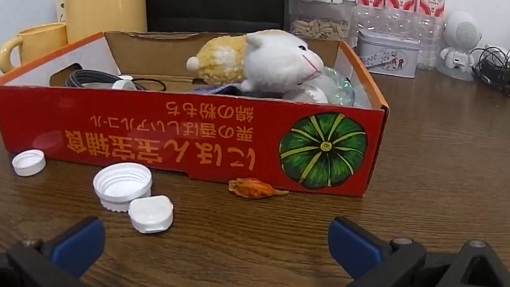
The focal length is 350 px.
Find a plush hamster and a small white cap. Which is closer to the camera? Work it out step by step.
Plush hamster: at (269, 59), depth ≈ 25.2 cm
Small white cap: at (151, 214), depth ≈ 20.7 cm
Compare the depths: 20.7 < 25.2
Closer to the camera: small white cap
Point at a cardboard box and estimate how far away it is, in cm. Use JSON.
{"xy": [210, 137], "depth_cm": 23.6}
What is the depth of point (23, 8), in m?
0.809
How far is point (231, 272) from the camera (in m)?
0.181
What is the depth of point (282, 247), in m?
0.197
